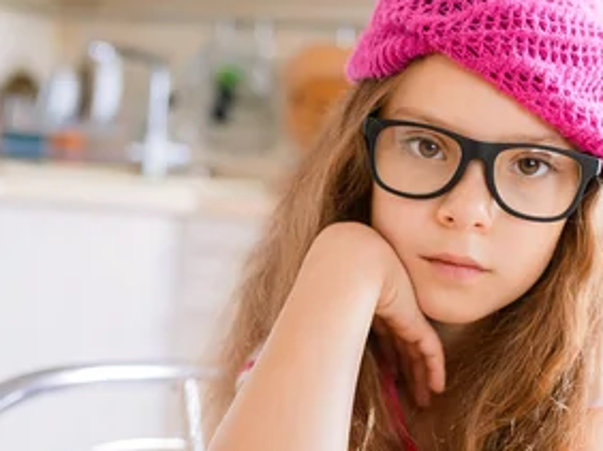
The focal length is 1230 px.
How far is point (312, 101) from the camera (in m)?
3.299
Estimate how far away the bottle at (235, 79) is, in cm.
348.2
